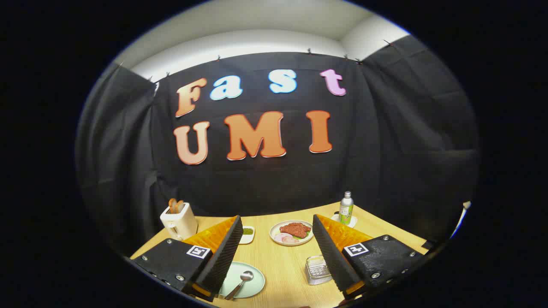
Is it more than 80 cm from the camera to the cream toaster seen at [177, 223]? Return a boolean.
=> False
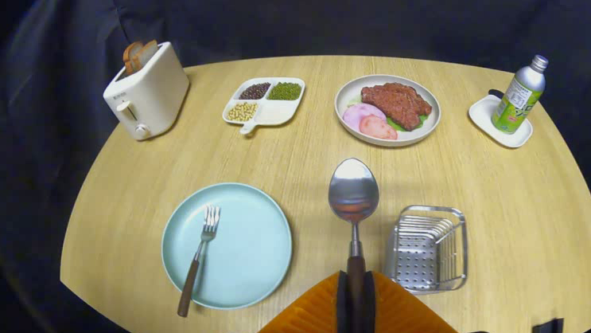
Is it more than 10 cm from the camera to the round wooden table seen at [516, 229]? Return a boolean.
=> True
